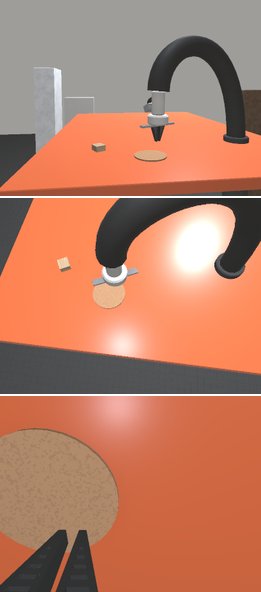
Quick one: depth of the coaster at column 45, row 487 in centimetres?

13.6

Depth of the spot at pixel column 117, row 520 from the viewer in centimetres?

15.5

The coaster at column 45, row 487 from the spot at pixel column 117, row 520, distance in centimetres?

5.7

Between the spot at pixel column 141, row 564 and the spot at pixel column 115, row 501, which is nearer the lens?

spot at pixel column 115, row 501

